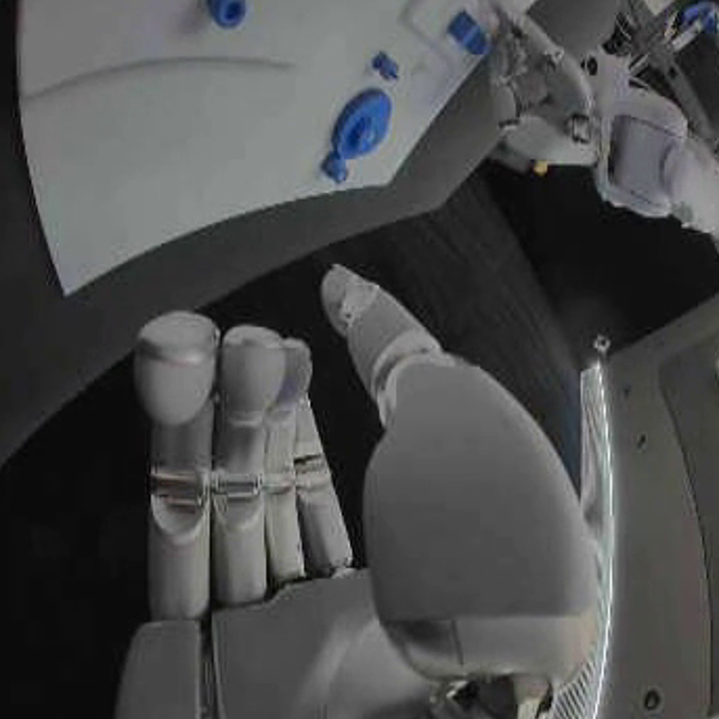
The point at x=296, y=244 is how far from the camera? 0.368 m
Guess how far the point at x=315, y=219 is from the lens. 0.356 m
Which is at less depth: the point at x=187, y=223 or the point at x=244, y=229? the point at x=187, y=223
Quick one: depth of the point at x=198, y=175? 0.156 m
